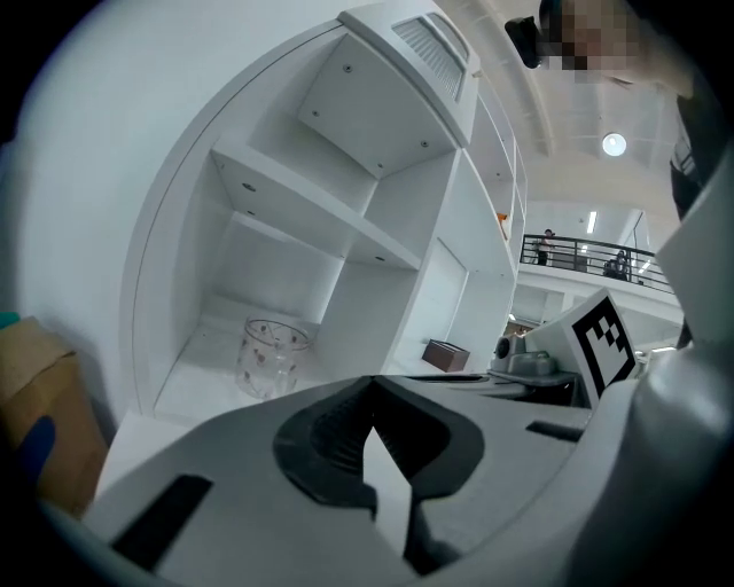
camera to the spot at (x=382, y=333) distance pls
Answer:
25.3 cm
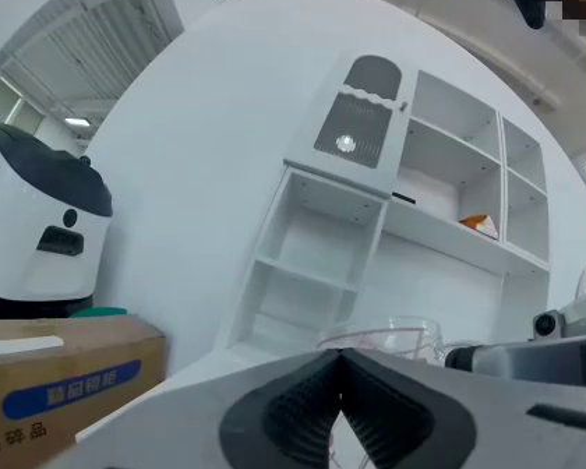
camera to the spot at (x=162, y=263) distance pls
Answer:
78.7 cm
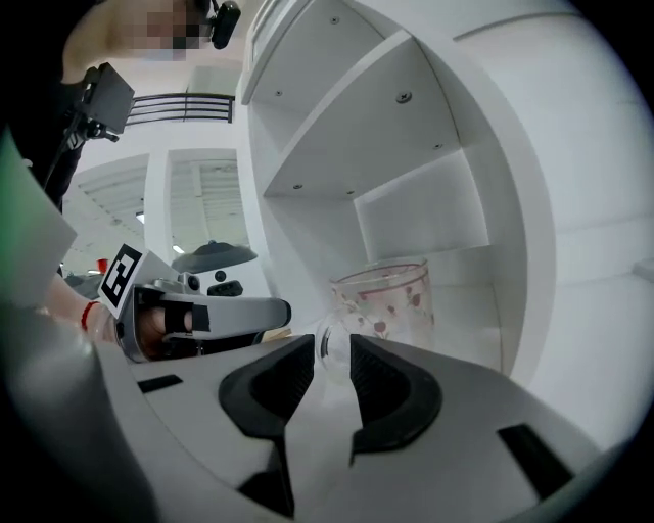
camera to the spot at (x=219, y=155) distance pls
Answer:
140.5 cm
